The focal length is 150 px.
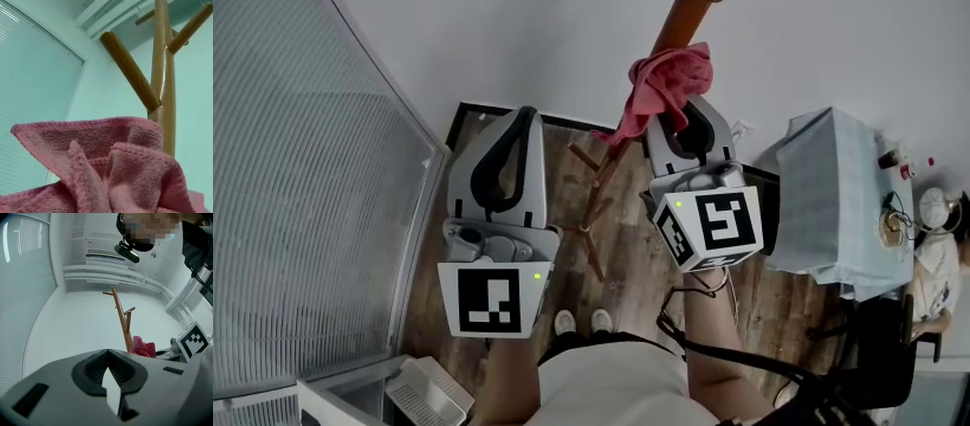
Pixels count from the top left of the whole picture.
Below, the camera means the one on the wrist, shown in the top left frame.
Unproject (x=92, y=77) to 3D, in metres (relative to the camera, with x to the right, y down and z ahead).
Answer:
(-0.121, -0.249, 1.291)

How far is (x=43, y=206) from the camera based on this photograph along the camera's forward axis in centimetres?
7.0

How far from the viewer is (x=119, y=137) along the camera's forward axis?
105 millimetres

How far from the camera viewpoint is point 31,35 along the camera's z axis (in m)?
1.00

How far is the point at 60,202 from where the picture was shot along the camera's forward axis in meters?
0.07

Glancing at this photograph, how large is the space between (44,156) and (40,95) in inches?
35.80

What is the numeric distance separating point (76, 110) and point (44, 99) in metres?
0.24

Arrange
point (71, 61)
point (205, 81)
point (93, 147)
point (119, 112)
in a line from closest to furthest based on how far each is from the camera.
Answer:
1. point (93, 147)
2. point (205, 81)
3. point (119, 112)
4. point (71, 61)

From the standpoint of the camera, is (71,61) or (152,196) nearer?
(152,196)

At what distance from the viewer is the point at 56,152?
0.312ft

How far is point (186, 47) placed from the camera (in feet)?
3.01

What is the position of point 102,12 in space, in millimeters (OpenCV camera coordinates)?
(-43, -852, 1315)

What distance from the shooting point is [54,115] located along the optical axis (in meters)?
0.94

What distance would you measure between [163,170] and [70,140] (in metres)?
0.07

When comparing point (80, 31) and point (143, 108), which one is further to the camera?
point (80, 31)

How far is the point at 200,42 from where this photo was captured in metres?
0.85

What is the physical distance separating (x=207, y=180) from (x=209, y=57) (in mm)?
657
